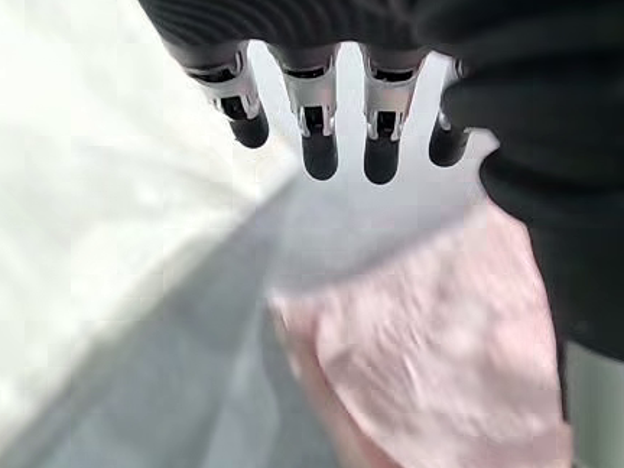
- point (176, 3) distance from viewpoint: 9.3cm
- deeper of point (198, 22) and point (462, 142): Point (462, 142)
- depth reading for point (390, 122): 16.3cm
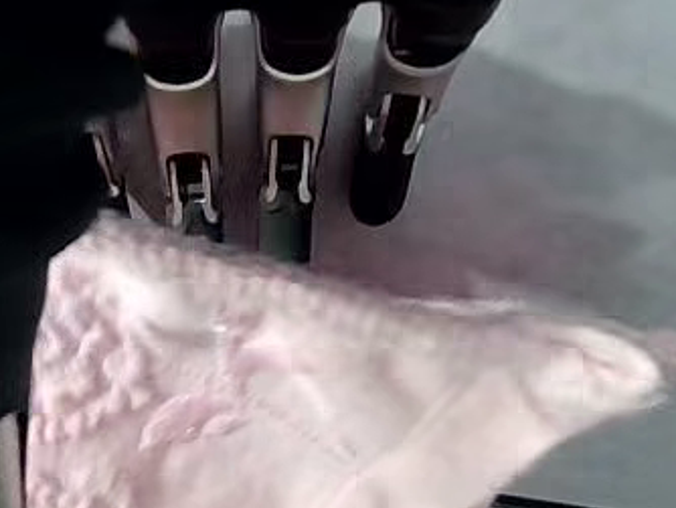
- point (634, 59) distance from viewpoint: 16.5cm
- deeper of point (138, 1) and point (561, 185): Point (561, 185)
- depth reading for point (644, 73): 16.8cm
